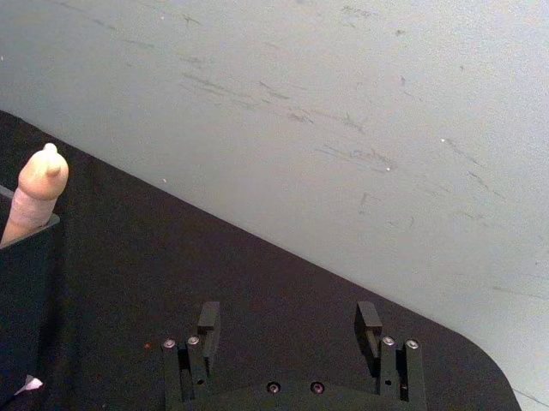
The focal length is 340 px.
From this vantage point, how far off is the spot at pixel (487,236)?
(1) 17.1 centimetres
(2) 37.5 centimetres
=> 2
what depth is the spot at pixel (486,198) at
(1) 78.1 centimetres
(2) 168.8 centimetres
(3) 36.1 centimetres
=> 3
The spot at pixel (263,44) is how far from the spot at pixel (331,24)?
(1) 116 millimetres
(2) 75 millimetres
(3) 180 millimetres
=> 2
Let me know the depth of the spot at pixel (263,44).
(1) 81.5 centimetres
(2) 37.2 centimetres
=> 2
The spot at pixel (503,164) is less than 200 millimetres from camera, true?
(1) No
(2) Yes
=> 1
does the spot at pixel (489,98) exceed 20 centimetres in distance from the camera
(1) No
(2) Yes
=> 2
